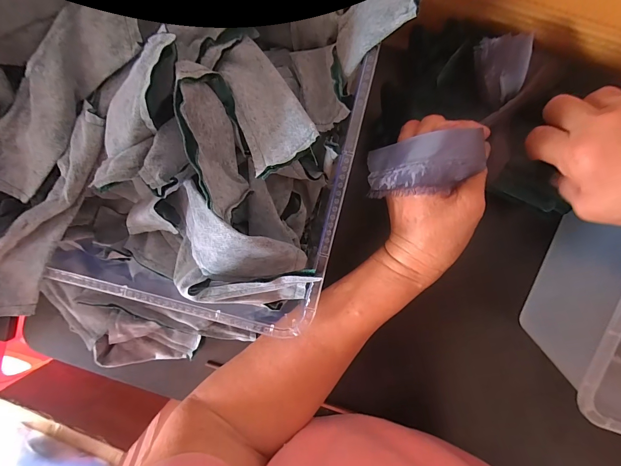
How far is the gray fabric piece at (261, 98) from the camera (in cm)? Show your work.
Edge pixels: (233, 46), (290, 161)
Actual size ≈ 9.4 cm
Size in the image = √((290 − 233)² + (161 − 46)²) = 128 px
Focal length ≈ 320 px
Distance from the camera = focal length × actual size ÷ size in the image = 320 × 9.4 ÷ 128 = 23.5 cm
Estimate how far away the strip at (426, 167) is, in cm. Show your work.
Edge pixels: (367, 168), (487, 156)
Actual size ≈ 9.0 cm
Size in the image = √((487 − 367)² + (168 − 156)²) = 121 px
Distance from the camera = focal length × actual size ÷ size in the image = 320 × 9.0 ÷ 121 = 23.8 cm
